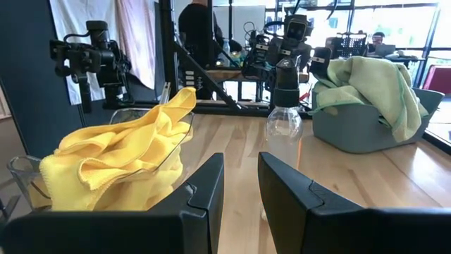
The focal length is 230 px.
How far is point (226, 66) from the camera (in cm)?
205.7
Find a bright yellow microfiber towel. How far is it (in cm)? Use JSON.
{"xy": [101, 176], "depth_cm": 22.1}
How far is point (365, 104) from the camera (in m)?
0.457
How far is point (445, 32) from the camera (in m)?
3.351
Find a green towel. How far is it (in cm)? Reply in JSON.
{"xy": [370, 81], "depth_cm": 46.8}
